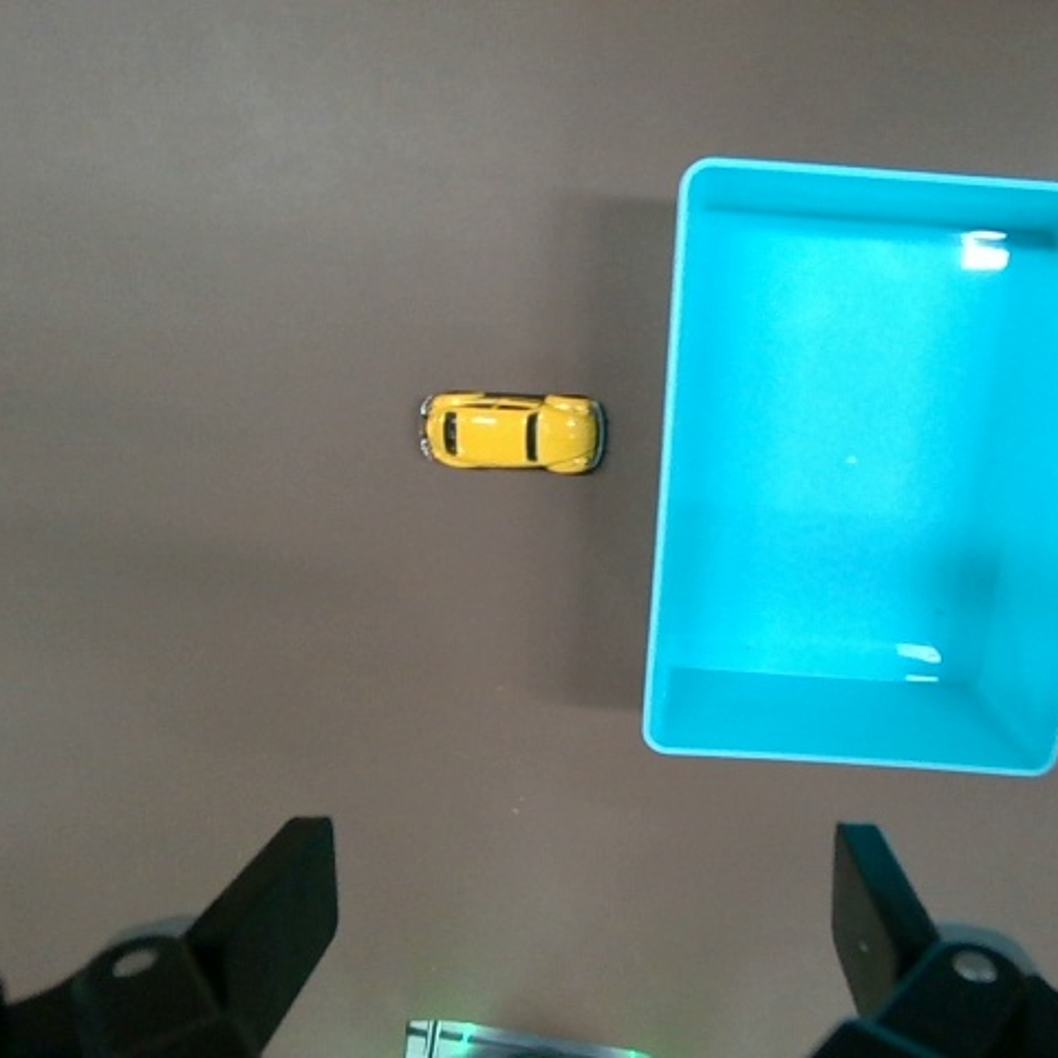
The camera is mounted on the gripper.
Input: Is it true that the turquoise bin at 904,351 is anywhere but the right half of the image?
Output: No.
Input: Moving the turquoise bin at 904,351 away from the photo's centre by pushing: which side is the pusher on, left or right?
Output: Left.
